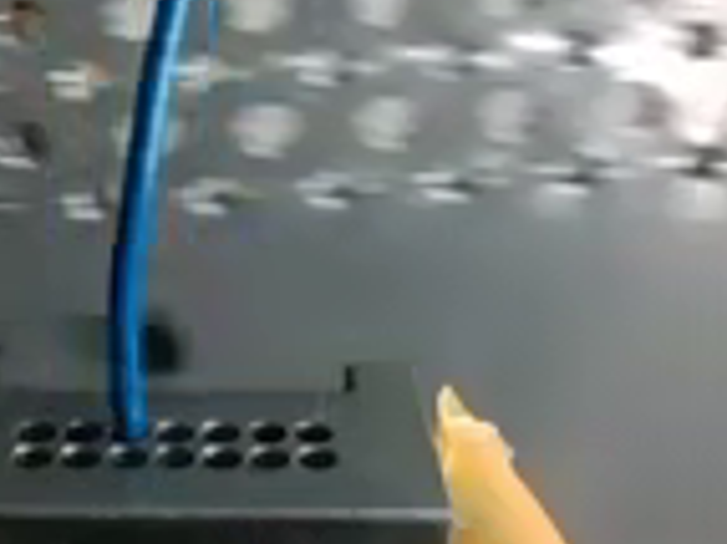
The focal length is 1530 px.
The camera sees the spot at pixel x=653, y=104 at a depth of 0.26 metres.
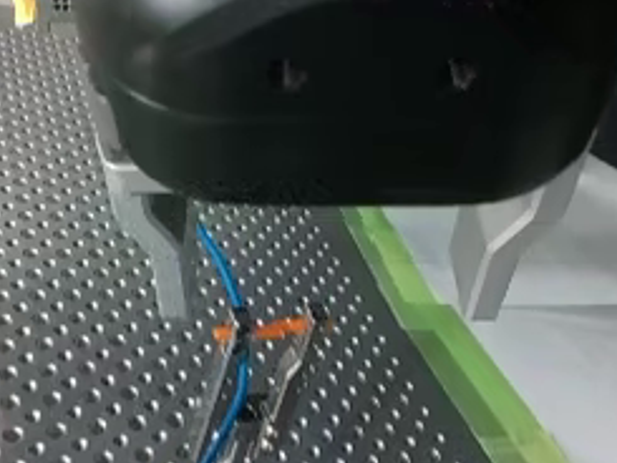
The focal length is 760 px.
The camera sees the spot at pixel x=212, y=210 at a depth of 0.57 metres.
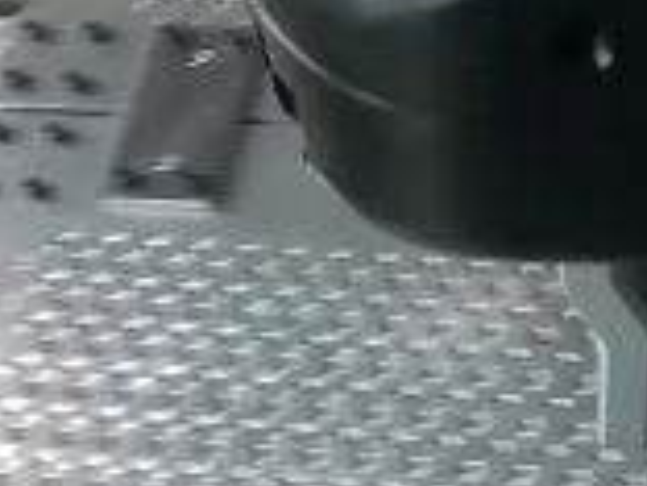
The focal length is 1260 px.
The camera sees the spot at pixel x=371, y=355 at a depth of 0.50 metres.
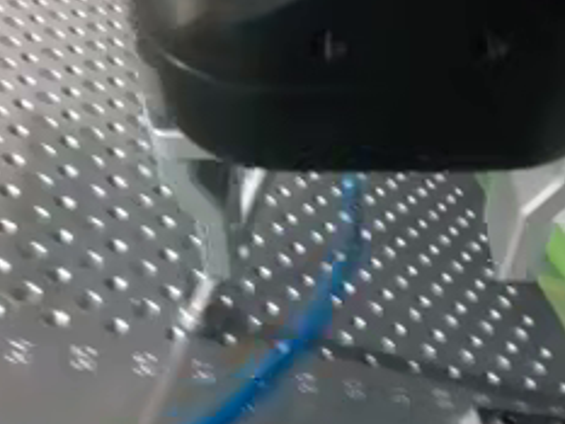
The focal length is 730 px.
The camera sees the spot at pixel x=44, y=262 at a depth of 0.26 metres.
